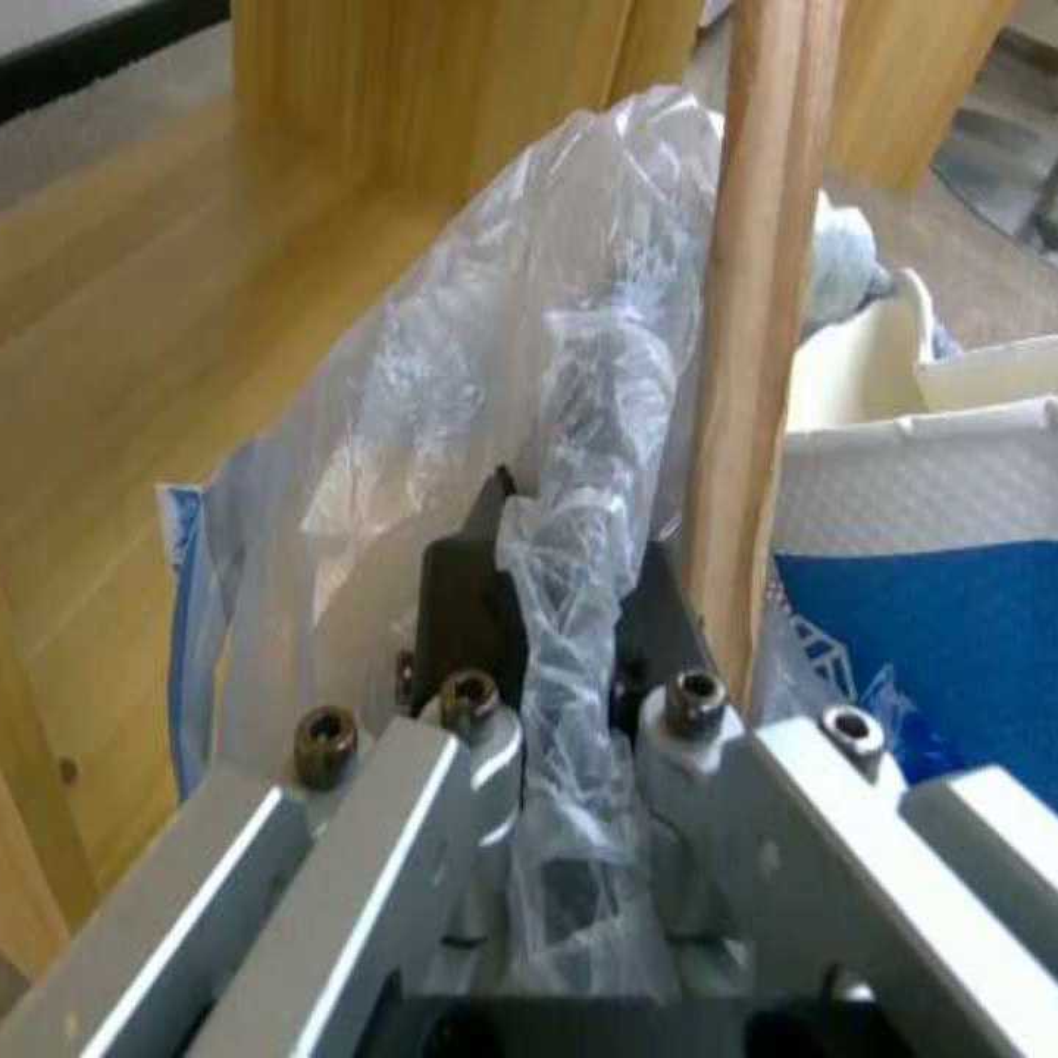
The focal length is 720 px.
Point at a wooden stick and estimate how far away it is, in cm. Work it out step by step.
Position in the image: (747, 398)
Opposite edges: (703, 348), (790, 357)
Span in the image = sqrt((790 - 703)**2 + (357 - 348)**2) = 87 px
Actual span ~ 1.5 cm
Distance = focal length * actual span / span in the image = 720 * 1.5 / 87 = 12.4 cm
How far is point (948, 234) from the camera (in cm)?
115.3
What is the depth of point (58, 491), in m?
0.50
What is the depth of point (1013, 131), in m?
1.45
